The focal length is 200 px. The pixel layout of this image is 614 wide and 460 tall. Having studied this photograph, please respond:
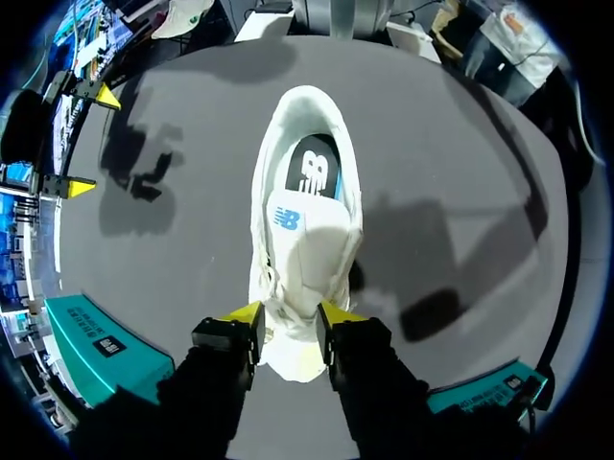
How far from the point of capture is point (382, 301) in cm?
22.5

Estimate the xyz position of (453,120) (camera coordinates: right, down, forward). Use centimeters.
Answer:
(25.0, -17.8, 22.4)

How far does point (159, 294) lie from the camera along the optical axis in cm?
25.2

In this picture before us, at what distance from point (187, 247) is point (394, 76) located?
0.418m

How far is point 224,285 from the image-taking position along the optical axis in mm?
243

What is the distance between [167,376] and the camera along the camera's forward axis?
21.6cm

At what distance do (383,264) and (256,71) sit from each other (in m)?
0.351

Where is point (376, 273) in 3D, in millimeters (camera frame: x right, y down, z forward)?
(91, 53, 228)

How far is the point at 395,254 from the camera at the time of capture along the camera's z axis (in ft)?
0.743

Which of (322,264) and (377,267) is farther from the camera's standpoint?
(377,267)

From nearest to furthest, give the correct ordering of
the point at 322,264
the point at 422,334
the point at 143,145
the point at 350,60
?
the point at 322,264 → the point at 422,334 → the point at 350,60 → the point at 143,145

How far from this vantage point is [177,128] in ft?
0.867

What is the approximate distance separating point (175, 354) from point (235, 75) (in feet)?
1.589

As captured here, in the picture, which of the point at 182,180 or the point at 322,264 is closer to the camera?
the point at 322,264

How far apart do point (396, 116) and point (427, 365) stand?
37.3 cm

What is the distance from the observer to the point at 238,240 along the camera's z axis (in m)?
0.245

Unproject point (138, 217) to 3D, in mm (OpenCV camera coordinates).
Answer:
(-273, -21, 263)

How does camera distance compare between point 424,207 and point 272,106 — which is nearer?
point 424,207

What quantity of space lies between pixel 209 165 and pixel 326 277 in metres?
0.226

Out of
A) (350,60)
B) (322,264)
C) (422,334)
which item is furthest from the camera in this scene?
(350,60)

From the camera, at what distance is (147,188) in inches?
10.38

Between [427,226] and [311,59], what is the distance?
314mm

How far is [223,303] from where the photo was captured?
242mm
